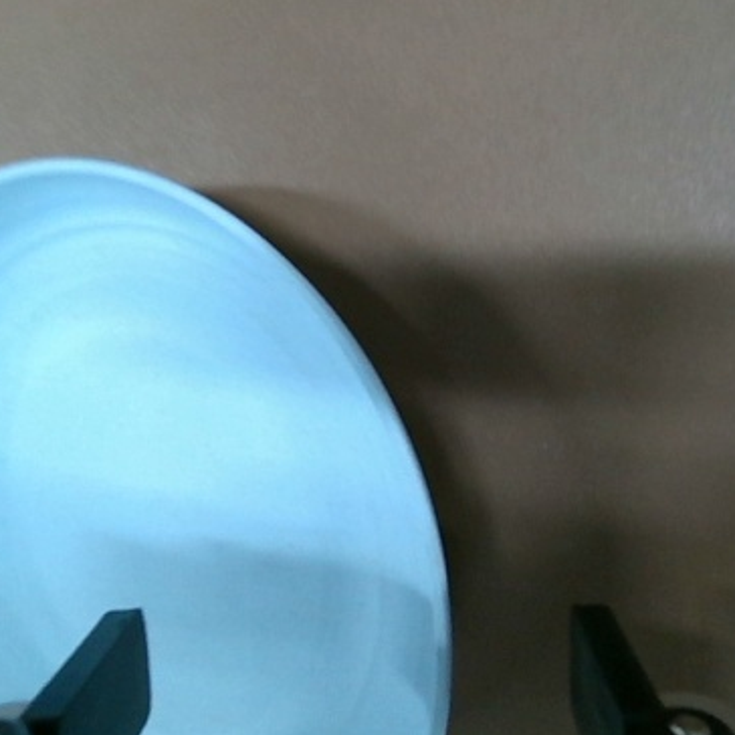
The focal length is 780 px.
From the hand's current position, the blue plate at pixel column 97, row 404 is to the left.
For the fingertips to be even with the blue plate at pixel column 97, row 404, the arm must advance 0.060 m.
